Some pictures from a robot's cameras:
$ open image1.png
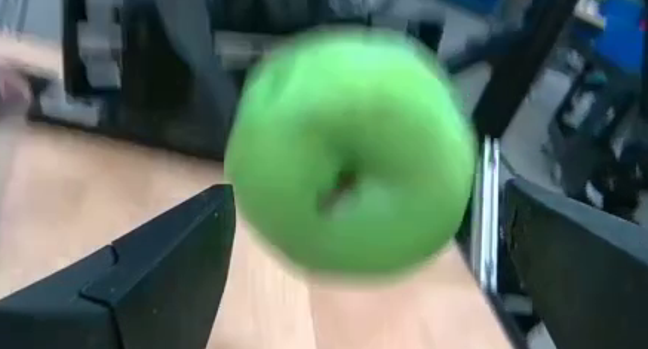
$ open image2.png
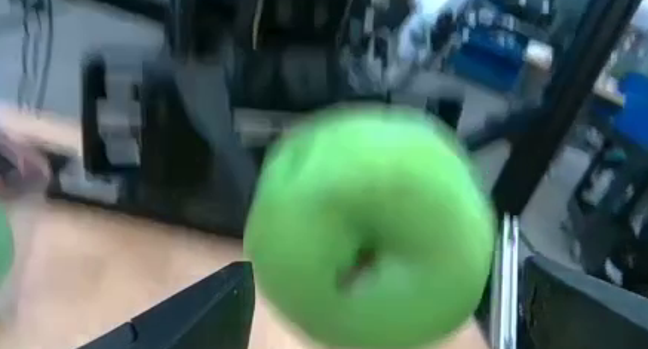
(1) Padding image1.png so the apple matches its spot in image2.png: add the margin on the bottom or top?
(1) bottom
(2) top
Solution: 2
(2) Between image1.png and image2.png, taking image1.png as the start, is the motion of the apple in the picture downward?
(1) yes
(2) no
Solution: 1
